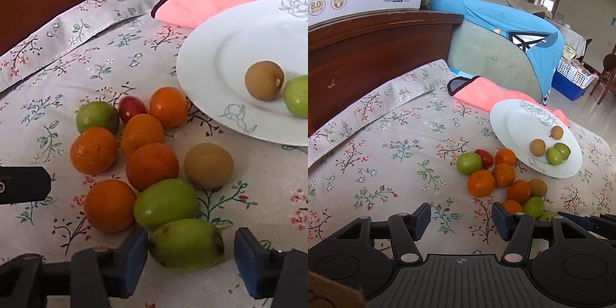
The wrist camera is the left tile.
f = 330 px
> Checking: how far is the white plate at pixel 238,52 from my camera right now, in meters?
0.278 m
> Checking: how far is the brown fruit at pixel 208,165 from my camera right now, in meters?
0.185 m
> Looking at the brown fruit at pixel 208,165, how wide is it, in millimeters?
30 mm
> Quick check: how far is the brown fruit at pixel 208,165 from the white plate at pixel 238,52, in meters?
0.138 m
